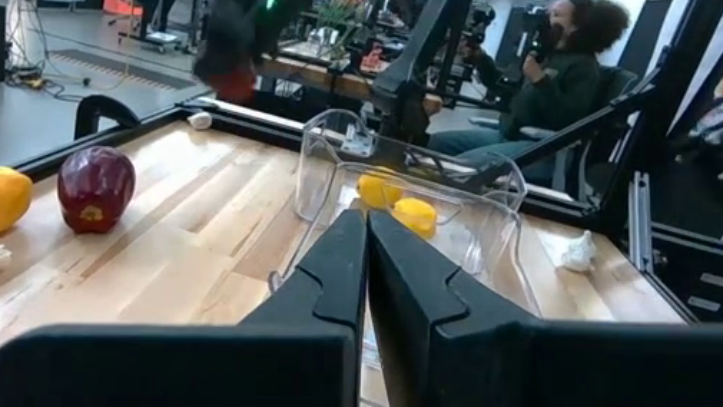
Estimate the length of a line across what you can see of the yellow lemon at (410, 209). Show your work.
Physical span ≈ 5.2 cm
Endpoints: (398, 200), (434, 227)
Span in the image = sqrt((434 - 398)^2 + (227 - 200)^2) = 45 px
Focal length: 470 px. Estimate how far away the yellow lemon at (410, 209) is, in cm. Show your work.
Depth = focal length * physical span / span in the image = 470 * 5.2 / 45 = 54.3 cm
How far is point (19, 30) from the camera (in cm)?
378.7
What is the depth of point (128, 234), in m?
0.437
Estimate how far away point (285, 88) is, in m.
1.850
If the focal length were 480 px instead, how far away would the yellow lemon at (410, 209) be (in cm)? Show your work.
Depth = focal length * physical span / span in the image = 480 * 5.2 / 45 = 55.5 cm
